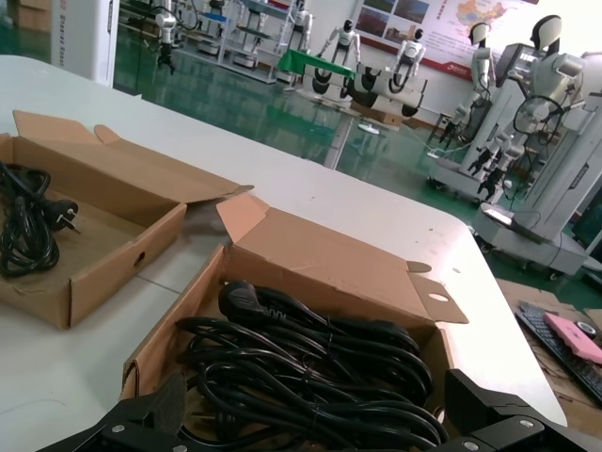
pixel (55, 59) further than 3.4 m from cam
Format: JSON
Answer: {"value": false}
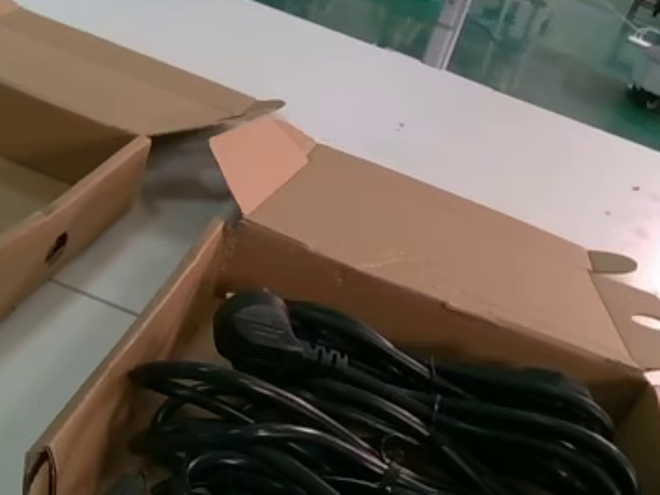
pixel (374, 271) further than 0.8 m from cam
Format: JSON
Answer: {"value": false}
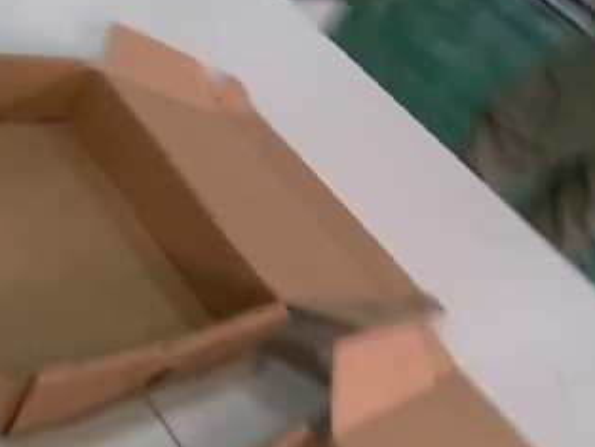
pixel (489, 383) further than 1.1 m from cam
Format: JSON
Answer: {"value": false}
